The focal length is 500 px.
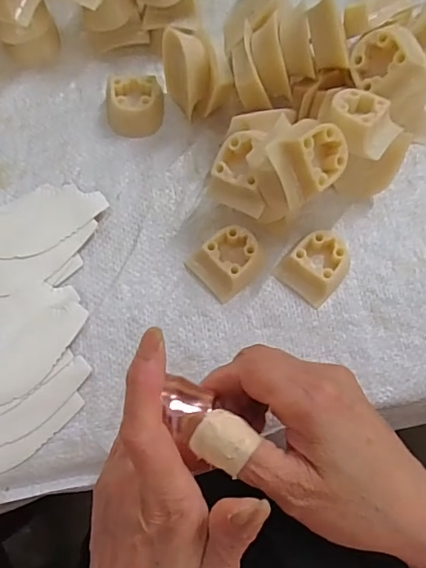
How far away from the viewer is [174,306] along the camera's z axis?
32.1 cm

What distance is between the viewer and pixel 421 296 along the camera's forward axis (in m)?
0.332

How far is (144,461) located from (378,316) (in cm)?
20.0

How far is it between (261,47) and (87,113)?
12.5 centimetres

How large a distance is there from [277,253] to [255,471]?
175mm

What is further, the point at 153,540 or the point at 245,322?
the point at 245,322

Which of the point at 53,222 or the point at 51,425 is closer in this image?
the point at 51,425

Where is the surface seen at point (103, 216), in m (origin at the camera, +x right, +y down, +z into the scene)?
(-0.072, -0.041, 0.337)

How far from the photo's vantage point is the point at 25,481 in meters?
0.280

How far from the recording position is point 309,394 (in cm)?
20.0

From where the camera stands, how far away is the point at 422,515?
0.196m

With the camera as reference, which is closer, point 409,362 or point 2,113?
point 409,362

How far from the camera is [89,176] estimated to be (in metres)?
0.351

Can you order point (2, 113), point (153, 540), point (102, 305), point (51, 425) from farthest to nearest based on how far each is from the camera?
point (2, 113) → point (102, 305) → point (51, 425) → point (153, 540)

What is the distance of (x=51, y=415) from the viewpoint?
0.290 m

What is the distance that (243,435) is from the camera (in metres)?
0.196

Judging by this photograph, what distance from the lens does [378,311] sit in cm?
32.7

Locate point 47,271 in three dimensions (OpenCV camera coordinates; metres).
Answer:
(-0.107, -0.006, 0.321)

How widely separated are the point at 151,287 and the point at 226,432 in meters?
0.148

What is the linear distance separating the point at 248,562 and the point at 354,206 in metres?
0.257

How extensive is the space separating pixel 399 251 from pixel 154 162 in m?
0.175

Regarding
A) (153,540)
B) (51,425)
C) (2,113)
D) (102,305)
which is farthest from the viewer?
(2,113)

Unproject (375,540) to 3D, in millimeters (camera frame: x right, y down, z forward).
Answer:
(67, 106, 192)
